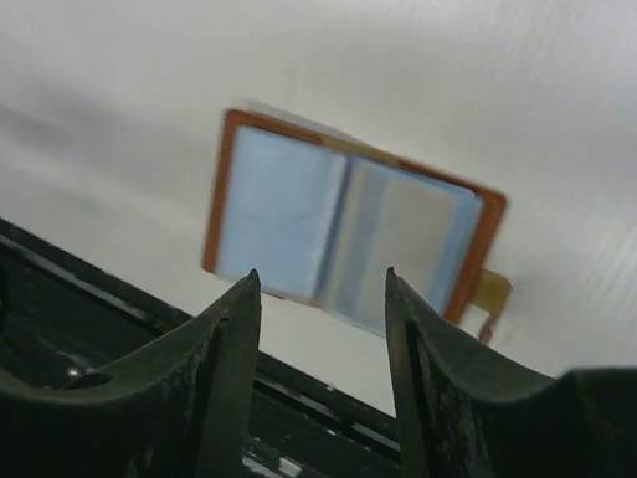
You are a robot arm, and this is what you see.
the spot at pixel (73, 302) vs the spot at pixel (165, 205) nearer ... the spot at pixel (165, 205)
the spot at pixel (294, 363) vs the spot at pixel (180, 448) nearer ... the spot at pixel (180, 448)
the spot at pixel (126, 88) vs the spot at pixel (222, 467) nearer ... the spot at pixel (222, 467)
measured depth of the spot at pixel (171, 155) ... 0.315 meters
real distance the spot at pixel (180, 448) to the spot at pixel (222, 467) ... 0.029 meters
